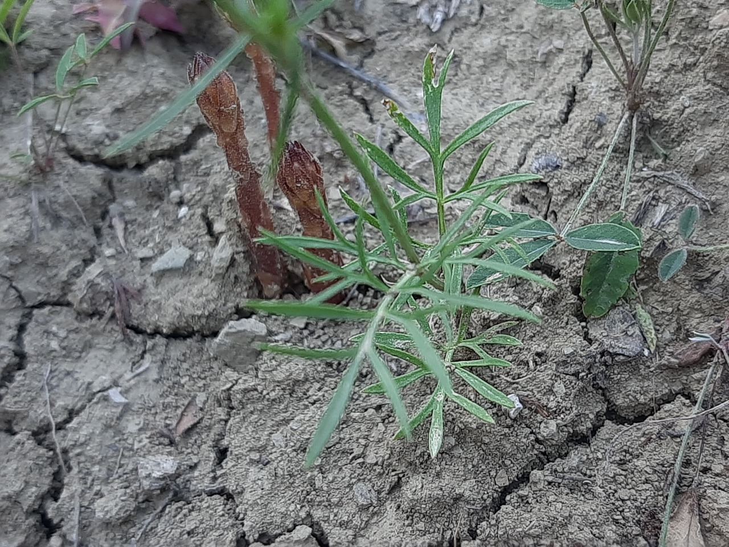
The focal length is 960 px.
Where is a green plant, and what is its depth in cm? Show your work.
Pixel: (64, 96)
Edge pixels: (33, 162), (127, 23)
Size in pixels = sqrt((127 - 33)**2 + (162 - 23)**2) = 168 px
Actual size ~ 8.2 cm
Depth = focal length * actual size / size in pixels = 960 * 8.2 / 168 = 46.9 cm
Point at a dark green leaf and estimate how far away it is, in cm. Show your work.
Pixel: (179, 99)
Edge pixels: (103, 156), (248, 38)
Size in pixels = sqrt((248 - 103)**2 + (156 - 38)**2) = 187 px
Actual size ~ 5.6 cm
Depth = focal length * actual size / size in pixels = 960 * 5.6 / 187 = 28.7 cm
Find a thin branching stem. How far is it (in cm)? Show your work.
Pixel: (596, 175)
Edge pixels: (562, 236), (629, 111)
Size in pixels = sqrt((629 - 562)**2 + (236 - 111)**2) = 142 px
Actual size ~ 6.2 cm
Depth = focal length * actual size / size in pixels = 960 * 6.2 / 142 = 41.9 cm
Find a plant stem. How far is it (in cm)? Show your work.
Pixel: (362, 169)
Edge pixels: (307, 86), (419, 262)
Size in pixels = sqrt((419 - 307)**2 + (262 - 86)**2) = 209 px
Actual size ~ 6.7 cm
Depth = focal length * actual size / size in pixels = 960 * 6.7 / 209 = 30.8 cm
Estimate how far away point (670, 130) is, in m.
0.456
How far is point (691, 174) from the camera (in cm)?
44.5
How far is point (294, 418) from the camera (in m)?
0.424
